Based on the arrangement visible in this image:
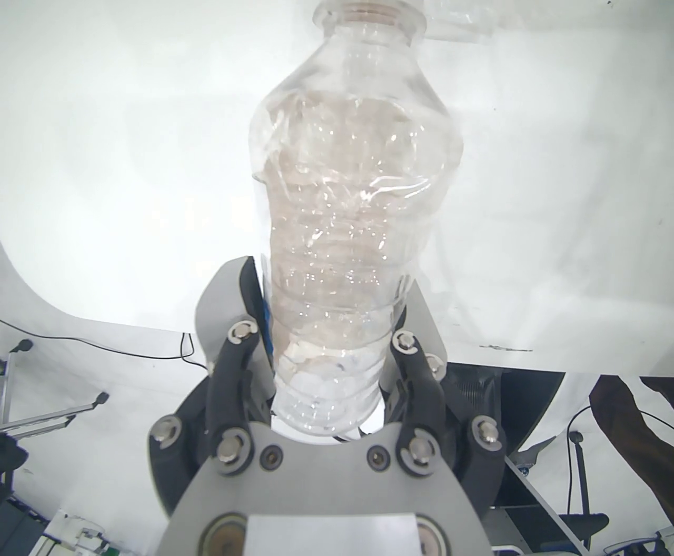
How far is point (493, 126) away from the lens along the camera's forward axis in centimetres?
10.4

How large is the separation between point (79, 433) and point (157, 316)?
7.371ft

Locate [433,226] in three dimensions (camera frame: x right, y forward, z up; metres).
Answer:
(0.055, 0.129, 0.028)

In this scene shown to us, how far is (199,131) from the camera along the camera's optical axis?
116mm

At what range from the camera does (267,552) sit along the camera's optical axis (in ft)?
0.142

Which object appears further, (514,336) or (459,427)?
(514,336)

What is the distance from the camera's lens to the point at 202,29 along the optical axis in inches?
3.77

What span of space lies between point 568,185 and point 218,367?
17.0 cm

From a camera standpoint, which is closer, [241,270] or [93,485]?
[241,270]

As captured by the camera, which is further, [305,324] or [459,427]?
[305,324]

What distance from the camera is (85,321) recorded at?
1.031 metres

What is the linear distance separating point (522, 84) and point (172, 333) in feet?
3.955

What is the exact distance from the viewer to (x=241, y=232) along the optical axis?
141mm

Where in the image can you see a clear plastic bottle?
(352, 185)

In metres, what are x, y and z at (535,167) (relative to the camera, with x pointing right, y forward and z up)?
(0.096, 0.110, 0.052)

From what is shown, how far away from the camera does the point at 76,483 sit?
5.941 feet

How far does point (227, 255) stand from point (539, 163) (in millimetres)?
166

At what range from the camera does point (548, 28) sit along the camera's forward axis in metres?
0.084
